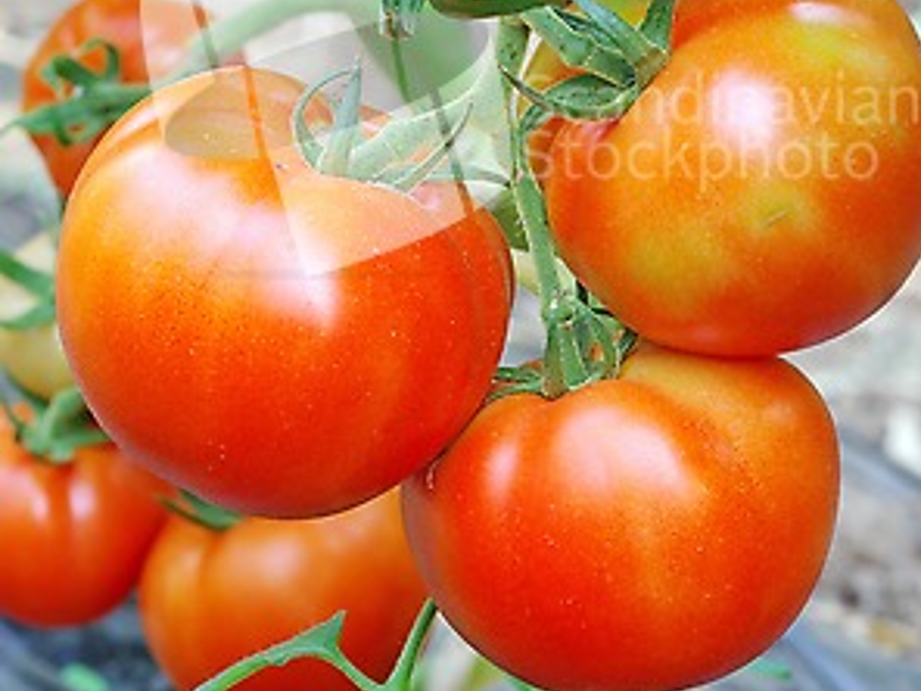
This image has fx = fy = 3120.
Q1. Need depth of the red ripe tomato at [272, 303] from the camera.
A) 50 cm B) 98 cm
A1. A)

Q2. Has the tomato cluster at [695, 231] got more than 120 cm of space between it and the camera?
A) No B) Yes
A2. A)

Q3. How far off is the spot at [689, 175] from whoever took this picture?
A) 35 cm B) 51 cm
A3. B)

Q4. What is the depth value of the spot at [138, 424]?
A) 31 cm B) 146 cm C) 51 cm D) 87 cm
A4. C)

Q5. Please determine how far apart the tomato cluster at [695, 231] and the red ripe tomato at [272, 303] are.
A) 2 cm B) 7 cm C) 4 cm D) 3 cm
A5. B)

